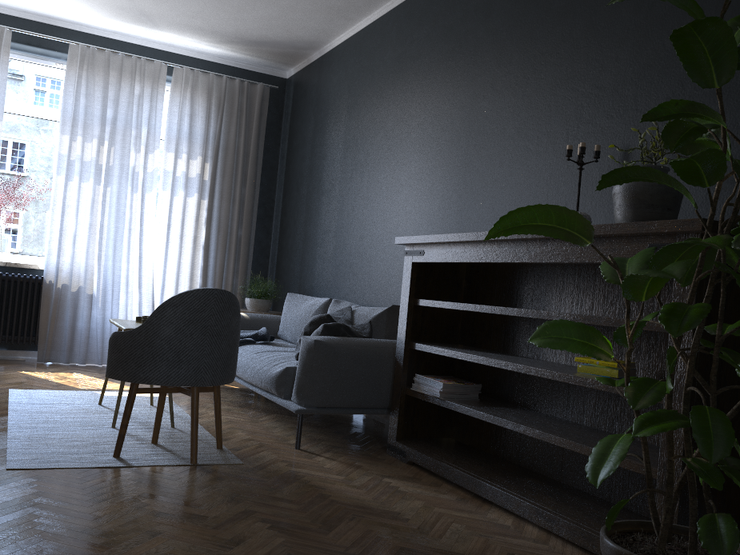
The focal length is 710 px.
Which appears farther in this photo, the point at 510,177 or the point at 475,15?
the point at 475,15

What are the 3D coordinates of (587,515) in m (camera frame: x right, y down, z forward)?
(0.82, 0.90, 2.69)

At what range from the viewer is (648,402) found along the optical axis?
1653 mm

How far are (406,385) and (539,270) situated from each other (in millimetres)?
959

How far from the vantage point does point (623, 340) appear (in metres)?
2.00

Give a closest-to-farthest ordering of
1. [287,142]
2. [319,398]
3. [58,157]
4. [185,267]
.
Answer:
[319,398] → [58,157] → [185,267] → [287,142]

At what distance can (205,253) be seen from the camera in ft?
21.7

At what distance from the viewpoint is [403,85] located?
16.2 feet

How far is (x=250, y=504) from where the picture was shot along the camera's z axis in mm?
2727

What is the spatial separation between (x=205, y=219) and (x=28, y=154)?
1.64 m

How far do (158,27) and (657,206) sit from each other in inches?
199

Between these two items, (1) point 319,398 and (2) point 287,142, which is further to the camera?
(2) point 287,142

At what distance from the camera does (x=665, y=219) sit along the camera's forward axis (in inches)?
99.2

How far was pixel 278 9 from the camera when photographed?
5554 mm

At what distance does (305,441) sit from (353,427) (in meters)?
0.59

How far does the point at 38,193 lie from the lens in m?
6.37

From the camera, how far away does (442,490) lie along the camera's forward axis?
318 cm

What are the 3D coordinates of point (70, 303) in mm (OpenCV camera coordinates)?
(-2588, 225, 6107)

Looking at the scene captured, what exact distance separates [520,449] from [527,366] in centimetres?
70

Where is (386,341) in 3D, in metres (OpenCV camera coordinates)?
(0.09, 0.36, 3.97)

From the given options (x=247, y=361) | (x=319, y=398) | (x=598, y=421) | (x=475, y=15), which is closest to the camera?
(x=598, y=421)

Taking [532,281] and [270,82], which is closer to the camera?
[532,281]

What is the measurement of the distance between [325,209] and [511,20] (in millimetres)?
2535
